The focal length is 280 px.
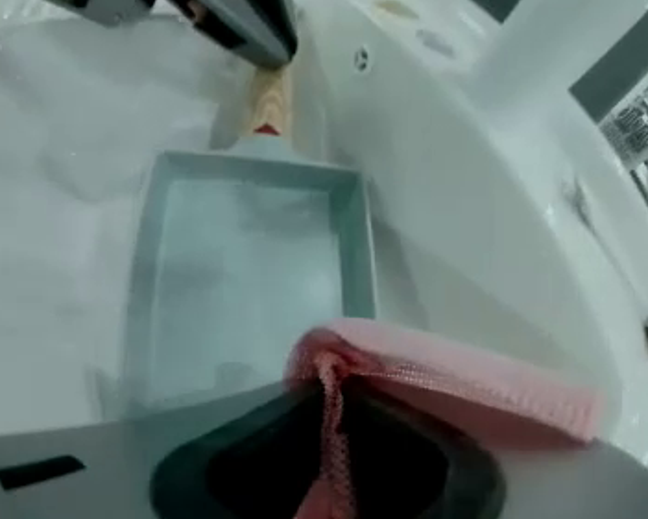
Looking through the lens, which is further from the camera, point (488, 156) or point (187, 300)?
point (187, 300)

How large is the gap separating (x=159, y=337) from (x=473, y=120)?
25.4 centimetres

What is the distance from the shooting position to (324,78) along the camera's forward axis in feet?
0.79

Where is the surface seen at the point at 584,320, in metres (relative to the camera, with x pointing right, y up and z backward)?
(0.148, -0.038, -0.122)

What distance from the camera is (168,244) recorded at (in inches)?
7.81

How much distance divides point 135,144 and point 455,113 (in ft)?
0.86

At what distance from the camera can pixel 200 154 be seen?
189 mm

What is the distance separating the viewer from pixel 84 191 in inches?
7.60

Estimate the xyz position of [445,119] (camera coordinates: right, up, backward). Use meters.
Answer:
(0.079, 0.091, -0.158)

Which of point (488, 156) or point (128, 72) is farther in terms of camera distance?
point (128, 72)

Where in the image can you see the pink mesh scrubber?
(473,375)

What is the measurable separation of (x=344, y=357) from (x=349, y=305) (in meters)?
0.11

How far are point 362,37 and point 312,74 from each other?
0.08 meters

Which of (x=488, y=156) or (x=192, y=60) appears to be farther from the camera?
(x=192, y=60)

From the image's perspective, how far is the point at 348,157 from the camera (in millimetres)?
248

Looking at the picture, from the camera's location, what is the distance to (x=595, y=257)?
130 mm

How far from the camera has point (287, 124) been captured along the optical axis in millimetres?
209

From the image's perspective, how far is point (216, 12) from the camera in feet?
0.40
